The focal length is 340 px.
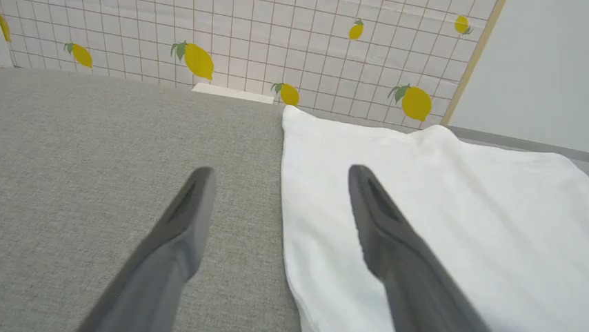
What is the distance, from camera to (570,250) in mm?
277

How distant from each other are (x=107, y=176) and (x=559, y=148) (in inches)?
53.61

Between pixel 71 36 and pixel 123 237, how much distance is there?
0.93 meters

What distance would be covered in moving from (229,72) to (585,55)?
1009mm

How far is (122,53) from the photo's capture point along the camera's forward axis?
88.8 cm

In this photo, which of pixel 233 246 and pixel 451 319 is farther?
pixel 233 246

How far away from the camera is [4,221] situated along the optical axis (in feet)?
0.65

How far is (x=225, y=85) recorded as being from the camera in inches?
36.44

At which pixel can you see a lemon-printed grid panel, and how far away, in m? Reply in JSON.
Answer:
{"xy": [242, 1], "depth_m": 0.793}

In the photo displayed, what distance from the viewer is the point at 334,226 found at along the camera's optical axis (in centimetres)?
24.2

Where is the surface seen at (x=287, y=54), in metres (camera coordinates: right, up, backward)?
(-0.018, 0.292, -0.865)

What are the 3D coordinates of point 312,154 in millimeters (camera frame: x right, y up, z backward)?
(17, 11, -320)

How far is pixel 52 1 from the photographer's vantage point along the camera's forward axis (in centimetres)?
81.2

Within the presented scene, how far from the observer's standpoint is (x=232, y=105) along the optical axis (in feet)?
1.31

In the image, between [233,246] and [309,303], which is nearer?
[309,303]

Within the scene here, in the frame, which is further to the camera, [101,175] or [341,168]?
[341,168]

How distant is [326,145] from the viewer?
1.115 ft

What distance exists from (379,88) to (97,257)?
829 millimetres
